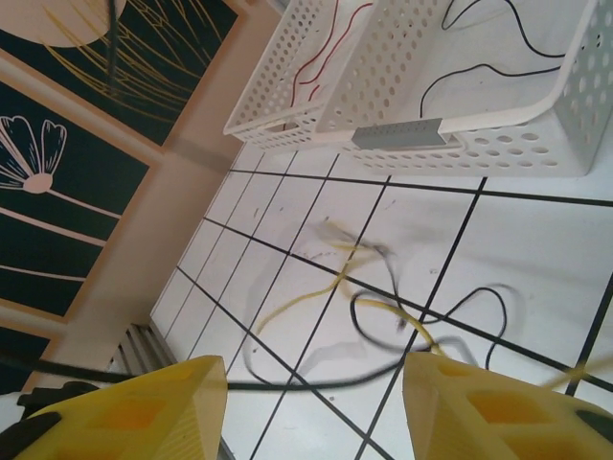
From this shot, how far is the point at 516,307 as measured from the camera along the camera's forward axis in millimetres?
233

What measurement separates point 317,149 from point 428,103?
0.545ft

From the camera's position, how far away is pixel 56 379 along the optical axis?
2.192 ft

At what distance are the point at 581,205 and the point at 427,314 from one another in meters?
0.12

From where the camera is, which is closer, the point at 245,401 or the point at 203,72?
the point at 245,401

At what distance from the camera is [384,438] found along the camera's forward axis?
0.843 feet

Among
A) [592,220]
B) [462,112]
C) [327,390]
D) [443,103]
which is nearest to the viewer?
[592,220]

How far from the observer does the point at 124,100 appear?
663 mm

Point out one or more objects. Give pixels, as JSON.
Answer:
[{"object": "black cable", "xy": [368, 337]}, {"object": "yellow cable", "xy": [306, 297]}]

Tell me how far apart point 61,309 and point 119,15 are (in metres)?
0.52

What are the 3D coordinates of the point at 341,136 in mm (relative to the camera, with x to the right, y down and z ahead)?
(29, -79, 308)

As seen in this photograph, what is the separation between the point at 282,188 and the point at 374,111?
185 millimetres

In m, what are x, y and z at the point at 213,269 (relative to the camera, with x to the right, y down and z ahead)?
(-0.140, 0.054, 0.569)

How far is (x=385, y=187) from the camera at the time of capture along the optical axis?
1.215ft

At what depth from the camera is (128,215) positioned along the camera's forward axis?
0.69 meters

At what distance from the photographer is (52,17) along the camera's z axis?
591 millimetres

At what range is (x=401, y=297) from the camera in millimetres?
299
